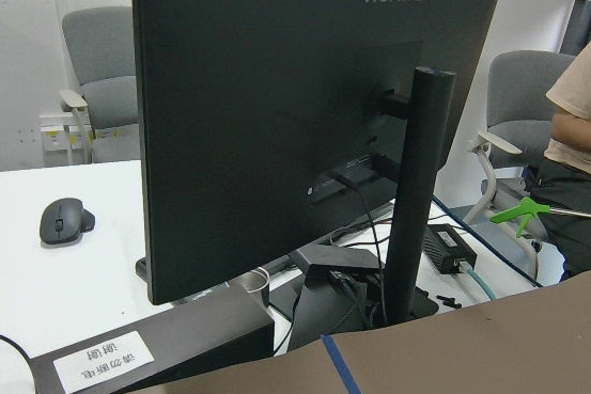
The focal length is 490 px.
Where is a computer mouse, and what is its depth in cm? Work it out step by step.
Location: (65, 219)
Edges: (41, 235), (82, 209)
Apparent size = √((82 − 41)² + (235 − 209)²) = 49 px
Physical size ≈ 7.0 cm
Depth = focal length × physical size / apparent size = 490 × 7.0 / 49 = 70.0 cm
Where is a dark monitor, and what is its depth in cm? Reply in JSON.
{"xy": [267, 64], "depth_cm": 39.9}
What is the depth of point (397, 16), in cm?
49.3
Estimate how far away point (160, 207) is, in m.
0.397
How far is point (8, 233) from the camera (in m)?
0.752
